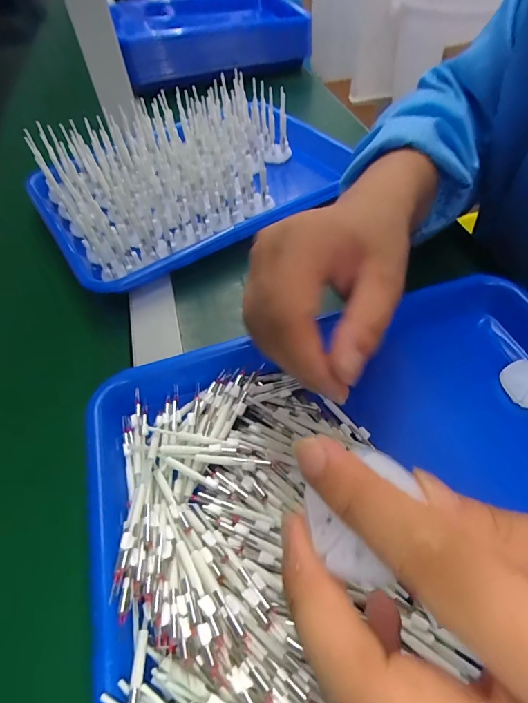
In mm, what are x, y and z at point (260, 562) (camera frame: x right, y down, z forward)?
(-2, 106, 198)

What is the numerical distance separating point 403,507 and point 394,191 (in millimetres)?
204

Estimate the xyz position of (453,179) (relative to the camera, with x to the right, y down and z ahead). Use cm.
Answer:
(14.4, -13.1, 29.5)

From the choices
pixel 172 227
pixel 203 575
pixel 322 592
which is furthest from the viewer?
pixel 172 227

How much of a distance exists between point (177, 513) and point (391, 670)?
142 mm

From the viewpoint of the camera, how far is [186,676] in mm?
173

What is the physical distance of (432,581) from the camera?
0.095 metres

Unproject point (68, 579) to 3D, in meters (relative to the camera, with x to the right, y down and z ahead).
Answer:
(-0.355, 0.413, 0.727)

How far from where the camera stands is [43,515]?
28.81 inches

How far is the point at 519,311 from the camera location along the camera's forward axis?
29.8 cm

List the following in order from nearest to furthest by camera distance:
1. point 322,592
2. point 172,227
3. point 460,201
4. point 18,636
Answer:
1. point 322,592
2. point 460,201
3. point 172,227
4. point 18,636

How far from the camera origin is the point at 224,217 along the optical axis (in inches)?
16.06

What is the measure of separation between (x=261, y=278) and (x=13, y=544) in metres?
0.761

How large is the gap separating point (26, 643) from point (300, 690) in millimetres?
730

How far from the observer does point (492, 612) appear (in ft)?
0.290

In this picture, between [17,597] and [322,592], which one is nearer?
[322,592]

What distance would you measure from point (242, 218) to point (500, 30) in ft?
0.822

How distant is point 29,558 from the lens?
2.320 feet

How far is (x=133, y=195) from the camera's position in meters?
0.407

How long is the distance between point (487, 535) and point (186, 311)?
0.931 ft

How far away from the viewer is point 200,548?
0.663ft

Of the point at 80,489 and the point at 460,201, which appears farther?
the point at 80,489
